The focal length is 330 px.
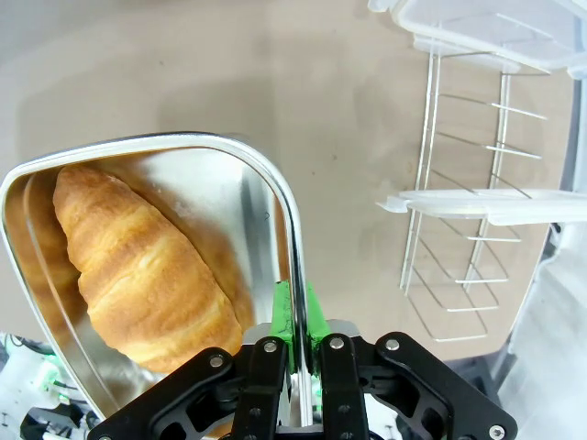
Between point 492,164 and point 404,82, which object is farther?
point 492,164

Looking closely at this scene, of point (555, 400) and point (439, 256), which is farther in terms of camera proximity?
point (555, 400)

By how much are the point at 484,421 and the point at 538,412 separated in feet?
6.630

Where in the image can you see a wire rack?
[459,230]

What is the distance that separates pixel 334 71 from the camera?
0.944 ft

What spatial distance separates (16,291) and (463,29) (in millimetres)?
663

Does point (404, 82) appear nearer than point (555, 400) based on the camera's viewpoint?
Yes

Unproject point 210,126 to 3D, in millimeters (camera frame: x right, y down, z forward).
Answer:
(-80, -97, 307)

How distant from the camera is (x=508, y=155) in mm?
318

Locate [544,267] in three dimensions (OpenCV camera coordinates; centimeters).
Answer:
(125.5, 19.8, 132.9)

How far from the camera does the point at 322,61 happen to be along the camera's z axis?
283 millimetres

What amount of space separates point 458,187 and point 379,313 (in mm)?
182

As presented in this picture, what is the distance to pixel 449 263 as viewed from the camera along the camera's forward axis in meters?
0.376

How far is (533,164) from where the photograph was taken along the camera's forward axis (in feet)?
1.054

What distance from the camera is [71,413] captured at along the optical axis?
0.677 metres

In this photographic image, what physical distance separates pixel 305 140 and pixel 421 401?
26.9 centimetres

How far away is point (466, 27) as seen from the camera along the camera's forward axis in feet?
0.728

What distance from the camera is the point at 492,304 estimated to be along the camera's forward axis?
405 millimetres
